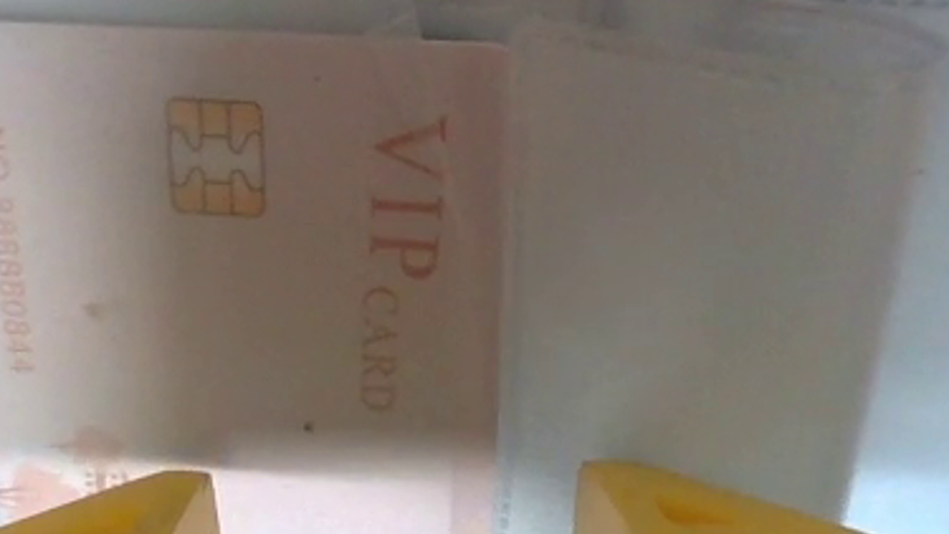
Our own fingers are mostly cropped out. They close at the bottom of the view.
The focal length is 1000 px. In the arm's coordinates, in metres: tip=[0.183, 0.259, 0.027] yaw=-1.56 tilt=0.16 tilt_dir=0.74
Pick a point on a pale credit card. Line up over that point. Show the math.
Pale credit card: at (249, 297)
Spot straight below the gripper: (403, 465)
Gap right in the picture ≈ -0.014 m
Gap up in the picture ≈ 0.019 m
Picture right, in the arm's axes = (cos(yaw), sin(yaw)) = (cos(-1.56), sin(-1.56)) = (0.011, -1.000)
Picture up, in the arm's axes = (-sin(yaw), cos(yaw)) = (1.000, 0.011)
Move = gap right · picture right + gap up · picture up = -0.014 · (0.011, -1.000) + 0.019 · (1.000, 0.011) = (0.019, 0.014) m
Goal = tip + move = (0.183, 0.259) + (0.019, 0.014) = (0.202, 0.273) m
Length of the move = √(0.019² + 0.014²) = 0.024 m
Lined up already (within 0.02 m)? 0.024 ≥ 0.02, so no
